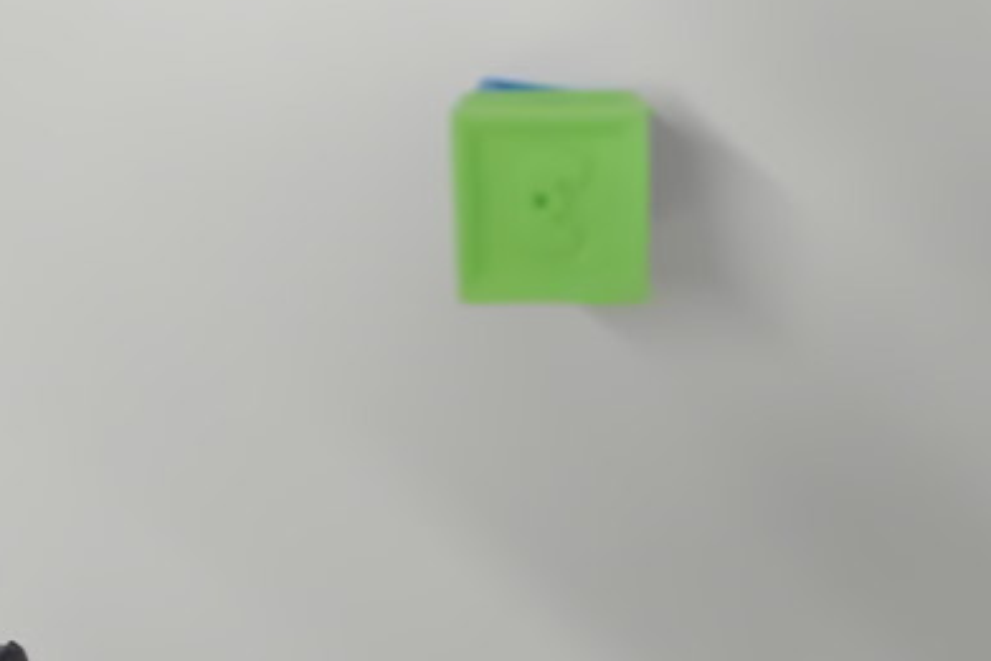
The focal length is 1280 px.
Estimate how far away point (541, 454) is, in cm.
49.0
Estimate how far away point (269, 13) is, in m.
0.45
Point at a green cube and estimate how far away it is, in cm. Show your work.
Pixel: (553, 165)
Endpoints: (457, 197), (647, 197)
Size in pixels = 647 - 457 = 190 px
True size ≈ 5.4 cm
Depth = focal length × true size / size in pixels = 1280 × 5.4 / 190 = 36.4 cm
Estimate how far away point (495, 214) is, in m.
0.36
